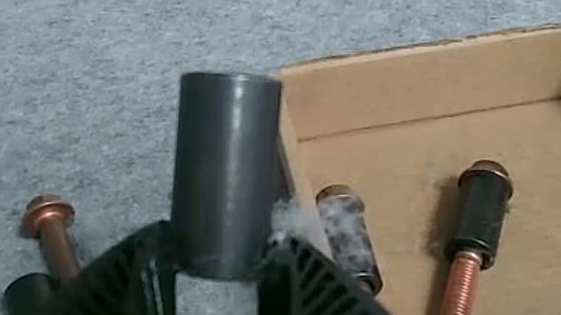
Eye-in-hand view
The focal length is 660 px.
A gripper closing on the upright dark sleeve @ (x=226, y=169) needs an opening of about 2 cm.
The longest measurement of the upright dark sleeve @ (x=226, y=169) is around 4 cm.
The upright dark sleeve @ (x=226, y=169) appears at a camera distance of 12 cm.
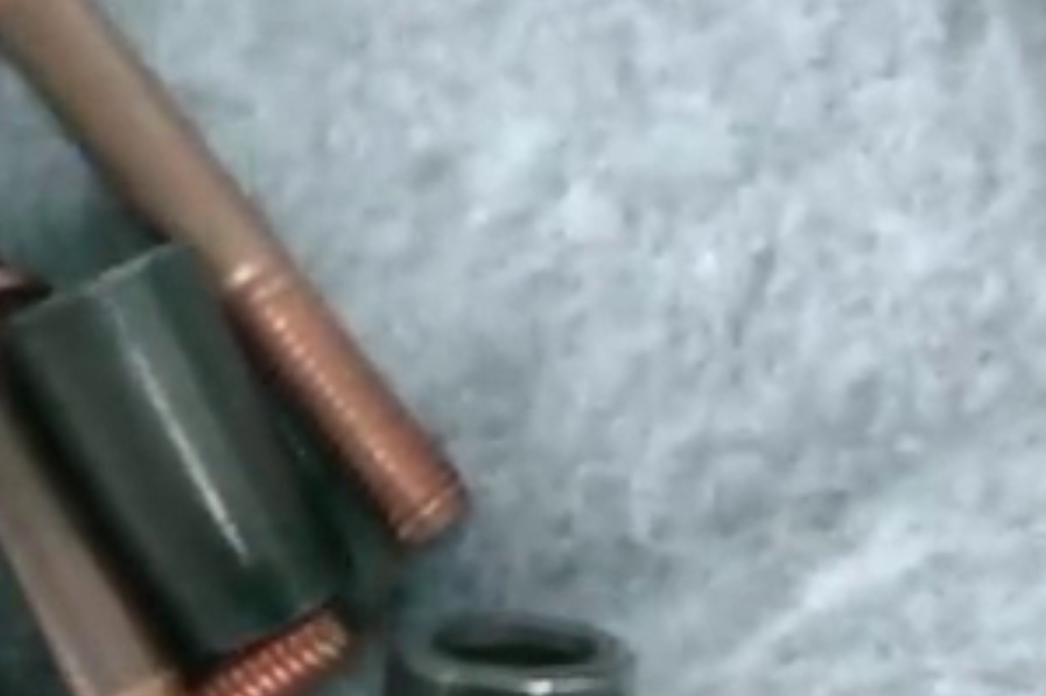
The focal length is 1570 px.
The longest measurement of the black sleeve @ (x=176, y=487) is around 3 cm.
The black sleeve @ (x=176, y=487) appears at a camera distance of 13 cm.
